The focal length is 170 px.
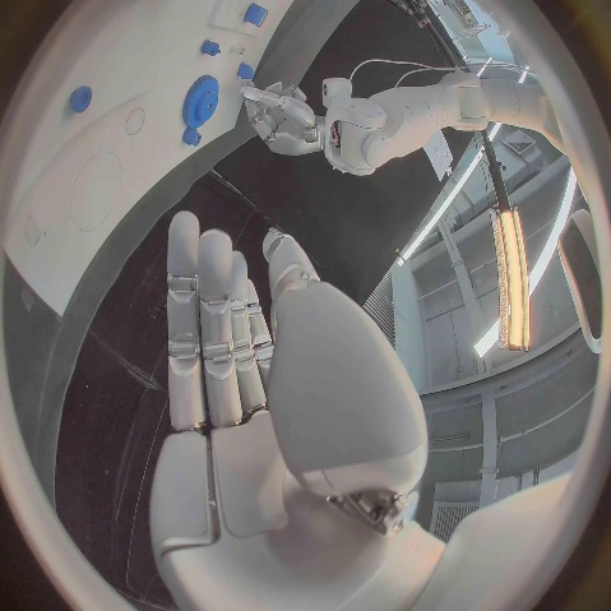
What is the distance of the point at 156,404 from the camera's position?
0.469 m

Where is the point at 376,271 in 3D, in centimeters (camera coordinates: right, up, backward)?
(50.0, 19.3, -114.0)

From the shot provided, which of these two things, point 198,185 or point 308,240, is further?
point 308,240

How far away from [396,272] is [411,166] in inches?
59.88

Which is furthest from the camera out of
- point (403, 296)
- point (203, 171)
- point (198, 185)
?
point (403, 296)

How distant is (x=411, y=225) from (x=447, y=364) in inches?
78.19

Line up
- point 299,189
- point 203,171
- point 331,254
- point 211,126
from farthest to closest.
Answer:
point 331,254 > point 299,189 > point 203,171 > point 211,126

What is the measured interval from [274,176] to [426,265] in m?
3.061

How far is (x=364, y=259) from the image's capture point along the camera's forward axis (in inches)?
42.99

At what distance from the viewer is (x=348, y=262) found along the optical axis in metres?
1.090

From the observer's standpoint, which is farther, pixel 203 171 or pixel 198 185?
pixel 198 185

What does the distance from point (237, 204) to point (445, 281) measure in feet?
10.106

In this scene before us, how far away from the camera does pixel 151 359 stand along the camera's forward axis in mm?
490

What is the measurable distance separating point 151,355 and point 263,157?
0.911 m

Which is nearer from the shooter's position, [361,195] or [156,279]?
[156,279]

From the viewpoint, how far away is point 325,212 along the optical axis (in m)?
0.940

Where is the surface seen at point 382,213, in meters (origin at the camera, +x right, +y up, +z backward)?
(0.481, 0.460, -0.964)

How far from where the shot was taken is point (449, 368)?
75.08 inches

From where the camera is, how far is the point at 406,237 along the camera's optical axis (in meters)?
1.036

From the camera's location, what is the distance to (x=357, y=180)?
86.4 cm

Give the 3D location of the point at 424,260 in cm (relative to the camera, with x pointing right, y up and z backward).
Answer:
(218.3, 65.5, -270.4)

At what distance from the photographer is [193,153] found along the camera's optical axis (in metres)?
0.202

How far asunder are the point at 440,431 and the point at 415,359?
83.3 cm
